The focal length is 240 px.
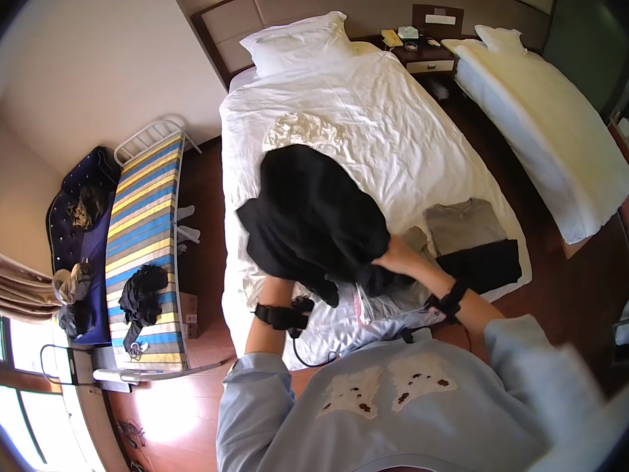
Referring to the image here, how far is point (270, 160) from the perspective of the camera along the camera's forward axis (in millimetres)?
292

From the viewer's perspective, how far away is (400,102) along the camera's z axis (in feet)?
3.56

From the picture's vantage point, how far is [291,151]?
286 mm

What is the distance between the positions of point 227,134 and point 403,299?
1.23 meters

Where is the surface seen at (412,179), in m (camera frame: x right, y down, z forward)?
(0.401, -0.230, 0.916)

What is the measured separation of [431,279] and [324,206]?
22.5 centimetres

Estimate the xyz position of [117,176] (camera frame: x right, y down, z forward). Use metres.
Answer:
(-1.888, -0.556, 1.681)

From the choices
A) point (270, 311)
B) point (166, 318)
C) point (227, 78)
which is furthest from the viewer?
point (227, 78)

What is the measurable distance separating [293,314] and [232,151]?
1.07 m

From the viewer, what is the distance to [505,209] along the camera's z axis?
0.75 meters

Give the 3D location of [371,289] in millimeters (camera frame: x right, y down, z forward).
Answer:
(135, 126, 547)

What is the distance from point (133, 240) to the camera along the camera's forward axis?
1.29 meters

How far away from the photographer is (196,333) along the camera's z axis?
4.525 ft

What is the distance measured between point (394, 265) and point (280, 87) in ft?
4.45

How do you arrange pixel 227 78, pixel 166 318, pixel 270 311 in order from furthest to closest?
pixel 227 78, pixel 166 318, pixel 270 311

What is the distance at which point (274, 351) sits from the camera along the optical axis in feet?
1.10

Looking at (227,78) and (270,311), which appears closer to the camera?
(270,311)

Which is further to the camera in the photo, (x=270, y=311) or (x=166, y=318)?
(x=166, y=318)

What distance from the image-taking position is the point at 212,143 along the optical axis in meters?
1.93

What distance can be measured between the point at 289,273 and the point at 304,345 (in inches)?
19.98

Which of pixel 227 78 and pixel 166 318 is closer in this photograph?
pixel 166 318

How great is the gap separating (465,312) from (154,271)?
146.7 cm

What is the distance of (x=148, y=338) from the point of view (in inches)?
41.99
